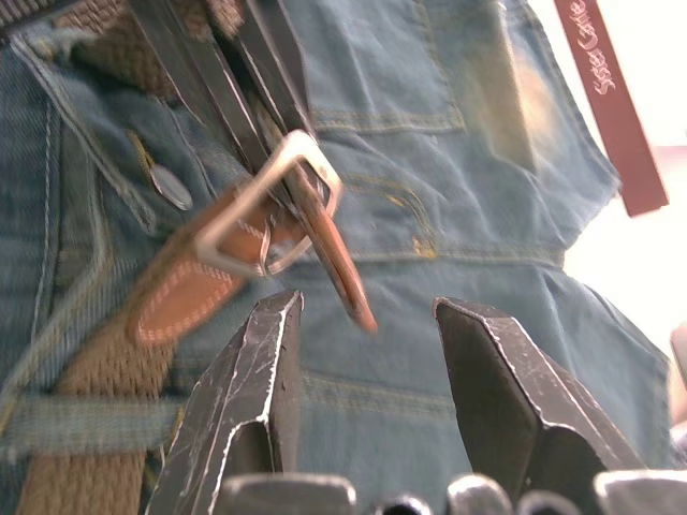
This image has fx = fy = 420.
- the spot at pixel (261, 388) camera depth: 6 cm
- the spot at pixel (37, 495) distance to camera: 12 cm
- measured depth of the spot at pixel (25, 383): 12 cm
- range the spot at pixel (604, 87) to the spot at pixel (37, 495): 54 cm
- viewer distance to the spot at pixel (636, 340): 36 cm
